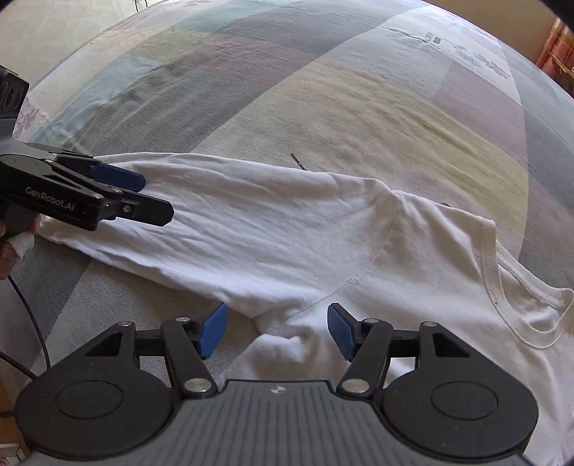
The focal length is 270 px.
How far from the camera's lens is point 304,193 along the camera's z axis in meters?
0.229

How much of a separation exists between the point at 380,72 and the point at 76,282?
459 millimetres

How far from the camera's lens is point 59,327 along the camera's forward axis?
0.187 metres

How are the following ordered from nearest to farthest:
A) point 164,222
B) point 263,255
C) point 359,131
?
point 164,222 < point 263,255 < point 359,131

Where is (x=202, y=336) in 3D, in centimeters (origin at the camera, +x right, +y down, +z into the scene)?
(-2.9, 3.4, 9.5)

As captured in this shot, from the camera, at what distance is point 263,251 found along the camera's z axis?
0.211 m

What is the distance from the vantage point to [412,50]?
0.346m

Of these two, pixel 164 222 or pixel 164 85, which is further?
pixel 164 85

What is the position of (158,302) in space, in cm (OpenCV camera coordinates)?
(-9.6, 4.5, 19.6)

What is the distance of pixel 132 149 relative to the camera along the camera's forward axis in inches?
10.30

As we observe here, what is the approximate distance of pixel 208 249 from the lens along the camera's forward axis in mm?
212

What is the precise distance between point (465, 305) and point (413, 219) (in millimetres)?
89

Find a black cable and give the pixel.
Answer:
(35,322)

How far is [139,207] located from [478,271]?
287mm

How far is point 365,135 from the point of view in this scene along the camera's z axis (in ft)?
0.841

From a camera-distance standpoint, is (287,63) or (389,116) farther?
(287,63)

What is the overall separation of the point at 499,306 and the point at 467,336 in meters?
0.050

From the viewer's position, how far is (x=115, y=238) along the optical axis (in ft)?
0.715
